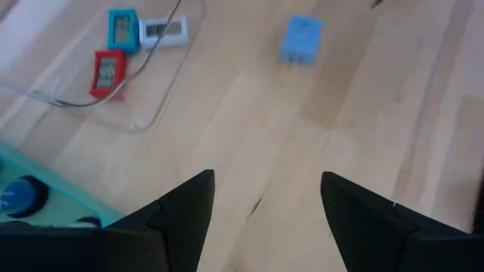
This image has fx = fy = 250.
**If the arm must stay on the far side of the block at pixel column 303, row 31 from the small blue digital clock at pixel column 123, row 40, which side of the block at pixel column 303, row 31 should it be on, right or left?
a) left b) right**
b

**Rotating the image by a half turn, which half holds the small blue digital clock at pixel column 123, row 40, right or left?
a) right b) left**
a

